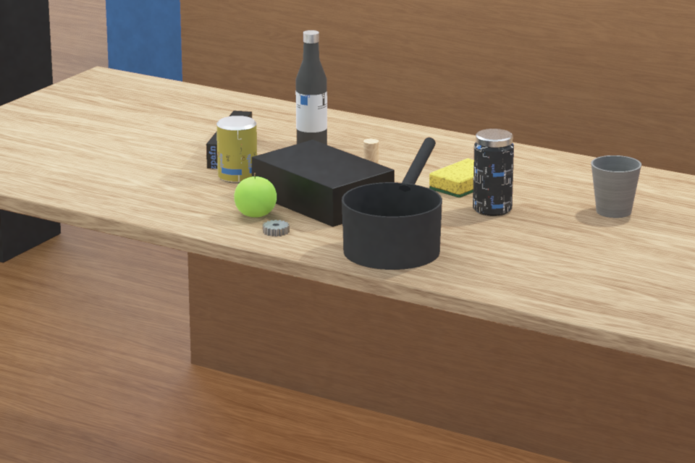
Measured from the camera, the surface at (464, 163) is 3.94 metres away.
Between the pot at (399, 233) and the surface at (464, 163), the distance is 0.47 metres.
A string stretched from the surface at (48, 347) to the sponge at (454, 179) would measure 1.77 metres.
